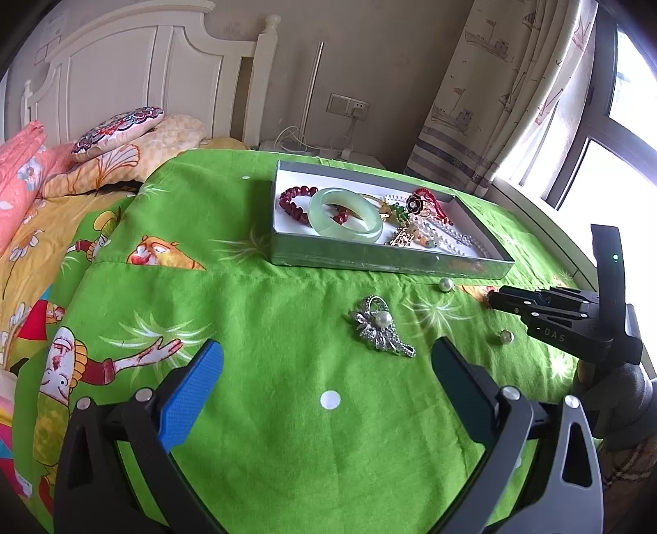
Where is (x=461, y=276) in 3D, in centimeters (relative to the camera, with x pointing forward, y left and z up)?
(25.1, -14.9, -0.7)

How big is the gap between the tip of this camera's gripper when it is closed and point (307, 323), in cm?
4.1

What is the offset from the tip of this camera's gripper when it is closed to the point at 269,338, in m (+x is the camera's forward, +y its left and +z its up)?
(0.024, 0.036, -0.009)

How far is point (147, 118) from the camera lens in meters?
0.56

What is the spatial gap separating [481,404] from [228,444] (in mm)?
117

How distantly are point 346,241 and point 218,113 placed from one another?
3.201 ft

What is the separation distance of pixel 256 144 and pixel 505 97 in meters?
0.97

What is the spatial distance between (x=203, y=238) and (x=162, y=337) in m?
0.10

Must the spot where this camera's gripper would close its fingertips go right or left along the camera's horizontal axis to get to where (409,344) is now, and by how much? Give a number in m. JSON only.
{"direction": "right", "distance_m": 0.061}

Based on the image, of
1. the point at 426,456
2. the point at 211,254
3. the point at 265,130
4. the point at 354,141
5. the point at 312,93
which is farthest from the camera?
the point at 354,141

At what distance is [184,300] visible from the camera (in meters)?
0.15

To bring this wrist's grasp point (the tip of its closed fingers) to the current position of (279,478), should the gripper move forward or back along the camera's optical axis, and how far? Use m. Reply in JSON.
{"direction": "back", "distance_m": 0.038}

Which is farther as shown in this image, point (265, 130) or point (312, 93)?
point (265, 130)

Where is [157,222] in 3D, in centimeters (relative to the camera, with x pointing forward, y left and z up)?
(20.5, 16.7, 4.8)

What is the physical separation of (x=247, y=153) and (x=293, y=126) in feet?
2.21

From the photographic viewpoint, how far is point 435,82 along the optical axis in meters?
0.83

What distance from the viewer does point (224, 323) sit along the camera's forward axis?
15.3cm

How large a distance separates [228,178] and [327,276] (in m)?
0.21

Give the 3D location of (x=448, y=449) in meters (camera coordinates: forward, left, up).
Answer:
(0.116, -0.077, -0.113)

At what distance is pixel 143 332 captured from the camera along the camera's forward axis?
129 mm

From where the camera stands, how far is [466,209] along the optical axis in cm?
34.8

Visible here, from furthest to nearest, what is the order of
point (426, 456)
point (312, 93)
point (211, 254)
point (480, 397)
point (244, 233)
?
1. point (312, 93)
2. point (244, 233)
3. point (211, 254)
4. point (426, 456)
5. point (480, 397)

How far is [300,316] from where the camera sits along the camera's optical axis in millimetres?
173

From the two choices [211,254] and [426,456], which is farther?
[211,254]

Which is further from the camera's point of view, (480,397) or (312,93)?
(312,93)

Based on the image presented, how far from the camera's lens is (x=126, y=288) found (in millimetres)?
146

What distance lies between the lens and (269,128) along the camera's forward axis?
0.92m
